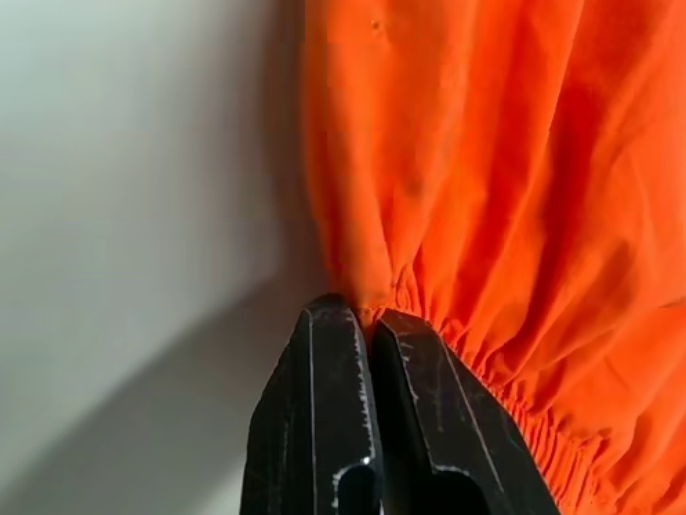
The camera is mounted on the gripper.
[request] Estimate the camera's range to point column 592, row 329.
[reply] approximately 11.8 cm
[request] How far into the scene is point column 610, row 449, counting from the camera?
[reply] approximately 13.4 cm
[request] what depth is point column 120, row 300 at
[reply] approximately 8.8 cm
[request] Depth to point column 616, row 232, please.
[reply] approximately 11.4 cm
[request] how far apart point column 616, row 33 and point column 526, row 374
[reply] approximately 6.9 cm
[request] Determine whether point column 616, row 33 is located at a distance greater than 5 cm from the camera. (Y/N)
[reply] Y
